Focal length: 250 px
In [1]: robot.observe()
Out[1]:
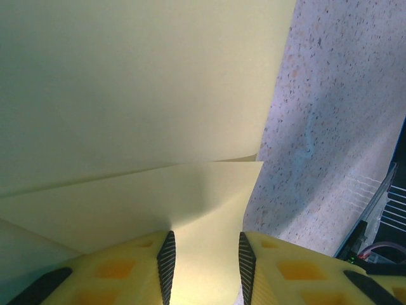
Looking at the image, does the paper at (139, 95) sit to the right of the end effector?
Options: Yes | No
No
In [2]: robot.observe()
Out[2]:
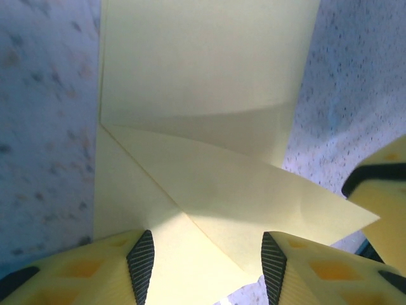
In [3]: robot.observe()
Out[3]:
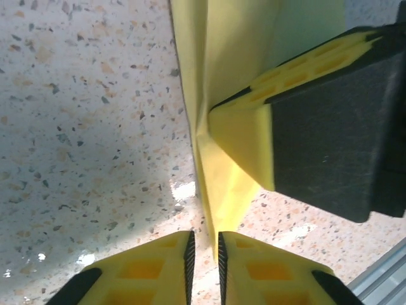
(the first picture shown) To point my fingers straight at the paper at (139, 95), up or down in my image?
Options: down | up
up
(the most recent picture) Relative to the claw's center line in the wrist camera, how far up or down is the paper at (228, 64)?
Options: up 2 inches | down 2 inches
up 2 inches
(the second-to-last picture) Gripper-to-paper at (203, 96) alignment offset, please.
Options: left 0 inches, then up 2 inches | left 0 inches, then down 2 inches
left 0 inches, then up 2 inches
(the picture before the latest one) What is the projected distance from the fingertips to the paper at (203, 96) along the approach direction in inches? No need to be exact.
1 inch
